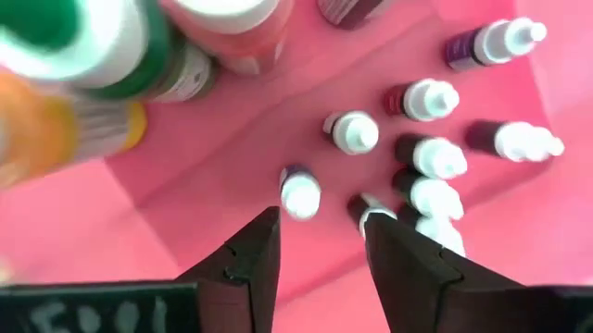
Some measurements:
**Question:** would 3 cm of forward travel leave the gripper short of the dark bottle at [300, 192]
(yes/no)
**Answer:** no

